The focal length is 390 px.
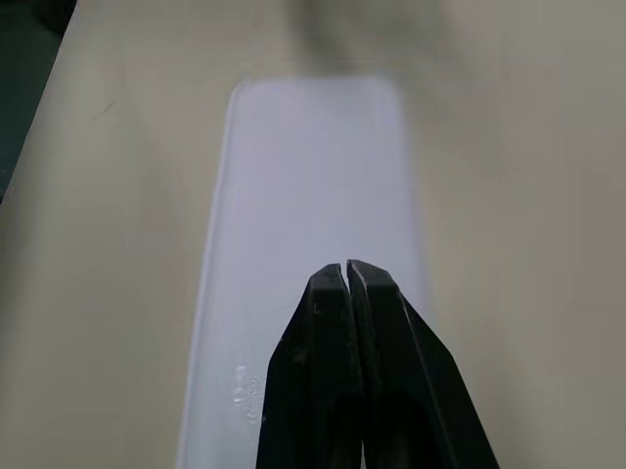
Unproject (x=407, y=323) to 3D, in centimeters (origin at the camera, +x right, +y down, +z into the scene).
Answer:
(1.8, 1.6, 6.8)

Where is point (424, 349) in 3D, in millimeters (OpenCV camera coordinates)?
(19, 19, 64)

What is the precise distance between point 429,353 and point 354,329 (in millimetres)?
13

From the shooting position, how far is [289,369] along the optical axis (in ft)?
0.209

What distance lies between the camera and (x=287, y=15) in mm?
259

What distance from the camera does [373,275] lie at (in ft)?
0.268

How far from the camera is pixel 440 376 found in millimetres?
61

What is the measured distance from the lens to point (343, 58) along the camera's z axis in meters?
0.239

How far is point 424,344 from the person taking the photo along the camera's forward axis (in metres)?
0.065

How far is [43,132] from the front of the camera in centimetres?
23.0

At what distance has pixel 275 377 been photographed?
2.47 inches

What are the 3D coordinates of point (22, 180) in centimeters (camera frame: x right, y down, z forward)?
(-16.1, -3.0, 21.6)

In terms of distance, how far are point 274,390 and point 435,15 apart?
270 mm

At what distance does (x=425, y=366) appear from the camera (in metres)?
0.061
